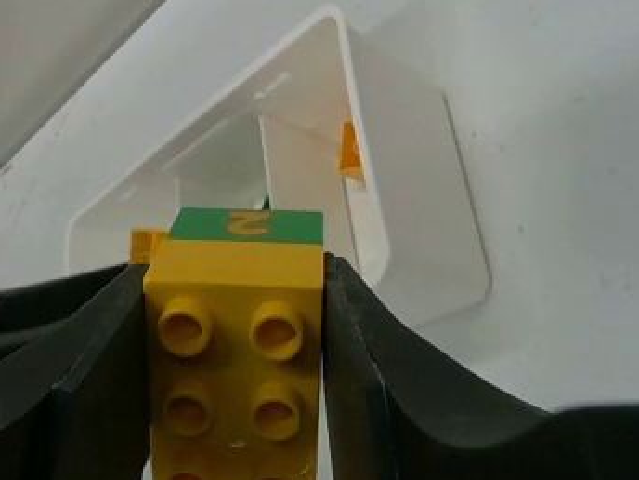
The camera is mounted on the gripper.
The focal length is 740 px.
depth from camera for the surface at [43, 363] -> 9.1 centimetres
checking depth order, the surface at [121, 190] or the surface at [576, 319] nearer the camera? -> the surface at [576, 319]
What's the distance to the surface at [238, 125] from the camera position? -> 41.7 centimetres
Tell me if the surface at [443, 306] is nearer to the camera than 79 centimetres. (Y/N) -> Y
